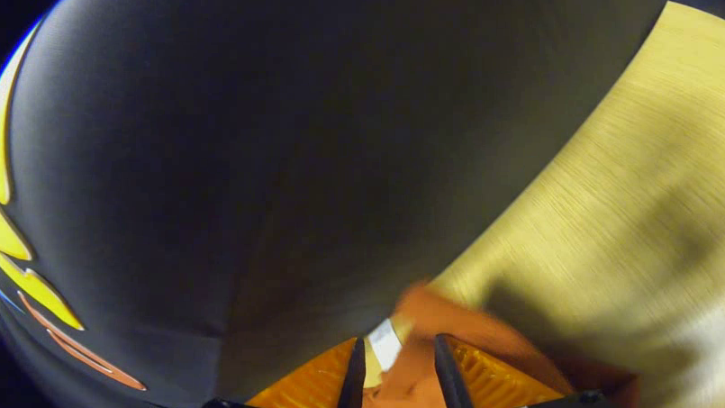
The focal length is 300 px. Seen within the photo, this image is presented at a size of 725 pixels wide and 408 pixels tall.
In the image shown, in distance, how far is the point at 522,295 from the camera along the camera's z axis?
7.98 inches

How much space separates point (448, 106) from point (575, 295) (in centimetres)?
17.8

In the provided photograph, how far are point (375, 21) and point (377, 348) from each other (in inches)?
14.74

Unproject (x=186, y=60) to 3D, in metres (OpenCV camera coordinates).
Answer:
(-0.063, -0.056, 0.075)

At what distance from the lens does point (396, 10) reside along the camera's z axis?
0.090 metres

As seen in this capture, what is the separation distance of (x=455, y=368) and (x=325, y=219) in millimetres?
104

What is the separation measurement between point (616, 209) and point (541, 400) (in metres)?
0.186

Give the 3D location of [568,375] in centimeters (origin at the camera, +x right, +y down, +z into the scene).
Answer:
(14.0, 13.6, 12.9)

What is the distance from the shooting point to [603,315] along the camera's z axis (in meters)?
0.134

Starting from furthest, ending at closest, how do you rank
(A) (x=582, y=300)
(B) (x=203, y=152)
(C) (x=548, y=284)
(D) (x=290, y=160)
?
(C) (x=548, y=284), (A) (x=582, y=300), (D) (x=290, y=160), (B) (x=203, y=152)

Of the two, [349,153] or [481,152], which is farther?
[481,152]

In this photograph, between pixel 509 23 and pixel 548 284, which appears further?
pixel 548 284

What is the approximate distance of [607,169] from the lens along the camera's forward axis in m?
0.173

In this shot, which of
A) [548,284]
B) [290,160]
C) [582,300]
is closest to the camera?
[290,160]

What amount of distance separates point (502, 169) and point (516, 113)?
0.181 feet

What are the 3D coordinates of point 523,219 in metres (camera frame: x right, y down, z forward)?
(0.146, 0.015, 0.233)

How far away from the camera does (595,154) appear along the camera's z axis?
0.613 feet

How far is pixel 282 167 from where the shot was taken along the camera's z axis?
0.122 metres

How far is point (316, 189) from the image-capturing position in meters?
0.138

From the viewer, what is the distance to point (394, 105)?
0.403ft

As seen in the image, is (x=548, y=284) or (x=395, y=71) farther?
(x=548, y=284)

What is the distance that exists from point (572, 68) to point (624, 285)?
18.0cm

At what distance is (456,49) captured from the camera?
0.110 m
